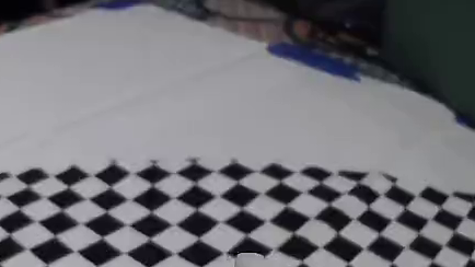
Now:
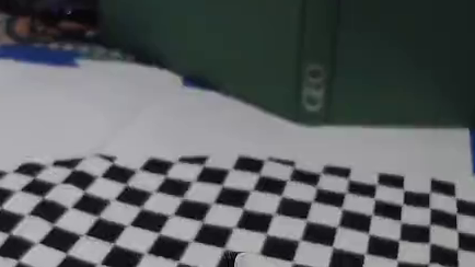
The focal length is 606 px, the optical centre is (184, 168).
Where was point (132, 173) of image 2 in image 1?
[412, 198]
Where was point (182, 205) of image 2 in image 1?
[453, 237]
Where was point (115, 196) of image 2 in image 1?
[396, 217]
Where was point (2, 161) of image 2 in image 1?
[288, 159]
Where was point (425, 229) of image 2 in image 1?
out of view
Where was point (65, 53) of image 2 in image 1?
[345, 65]
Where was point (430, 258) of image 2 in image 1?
out of view
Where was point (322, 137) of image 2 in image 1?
out of view
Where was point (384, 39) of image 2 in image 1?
out of view
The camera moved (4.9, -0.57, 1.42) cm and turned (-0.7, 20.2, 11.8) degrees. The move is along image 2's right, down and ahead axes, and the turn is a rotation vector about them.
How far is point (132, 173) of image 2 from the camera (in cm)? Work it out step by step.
In image 1: (412, 198)
Lens distortion: too large to triangulate
Depth ≈ 40.5 cm
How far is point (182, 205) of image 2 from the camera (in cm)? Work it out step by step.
In image 1: (453, 237)
Lens distortion: too large to triangulate
Depth ≈ 37.5 cm
